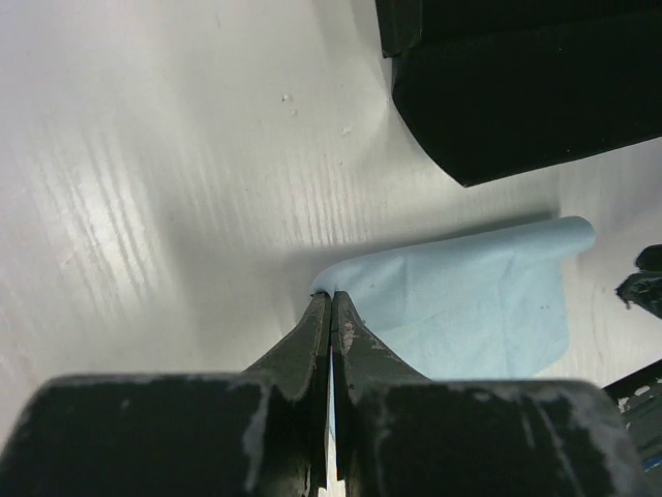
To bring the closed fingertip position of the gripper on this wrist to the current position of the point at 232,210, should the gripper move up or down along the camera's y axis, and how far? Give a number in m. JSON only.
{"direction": "up", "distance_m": 0.033}

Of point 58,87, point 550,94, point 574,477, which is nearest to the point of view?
point 574,477

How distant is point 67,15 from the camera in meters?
0.119

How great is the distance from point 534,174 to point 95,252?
187 millimetres

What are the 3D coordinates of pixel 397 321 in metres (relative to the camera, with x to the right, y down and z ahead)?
(0.025, 0.031, 0.170)

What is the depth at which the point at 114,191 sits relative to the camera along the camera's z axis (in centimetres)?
13.3

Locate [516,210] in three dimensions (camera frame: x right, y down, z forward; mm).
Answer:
(85, -18, 191)

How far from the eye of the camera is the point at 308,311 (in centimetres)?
12.0

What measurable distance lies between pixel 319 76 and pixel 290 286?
0.263ft

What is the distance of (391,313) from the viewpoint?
16.6 centimetres

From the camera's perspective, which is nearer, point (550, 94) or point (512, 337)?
point (550, 94)

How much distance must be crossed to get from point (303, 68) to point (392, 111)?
0.126 ft

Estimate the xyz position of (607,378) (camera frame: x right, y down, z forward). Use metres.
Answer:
(0.164, 0.079, 0.242)

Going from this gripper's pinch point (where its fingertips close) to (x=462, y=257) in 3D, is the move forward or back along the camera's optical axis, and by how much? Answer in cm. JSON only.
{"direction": "forward", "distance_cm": 2.0}

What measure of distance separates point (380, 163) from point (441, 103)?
3.2 centimetres

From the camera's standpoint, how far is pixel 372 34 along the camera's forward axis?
0.151m

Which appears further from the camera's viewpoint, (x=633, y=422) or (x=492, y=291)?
(x=633, y=422)

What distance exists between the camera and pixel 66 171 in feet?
0.416

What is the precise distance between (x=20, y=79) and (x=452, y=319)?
0.595 ft

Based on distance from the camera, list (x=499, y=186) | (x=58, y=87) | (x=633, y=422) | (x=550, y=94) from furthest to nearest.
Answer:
(x=633, y=422)
(x=499, y=186)
(x=550, y=94)
(x=58, y=87)

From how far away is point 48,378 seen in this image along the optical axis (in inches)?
5.39

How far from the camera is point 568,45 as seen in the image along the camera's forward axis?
168 mm

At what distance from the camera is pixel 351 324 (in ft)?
0.351

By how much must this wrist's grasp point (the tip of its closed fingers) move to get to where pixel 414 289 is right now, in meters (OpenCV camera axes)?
(0.034, -0.002, 0.017)

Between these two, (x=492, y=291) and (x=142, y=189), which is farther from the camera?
(x=492, y=291)

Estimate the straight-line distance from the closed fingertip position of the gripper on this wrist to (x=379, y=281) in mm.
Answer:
21

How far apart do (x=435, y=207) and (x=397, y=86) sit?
0.174 ft
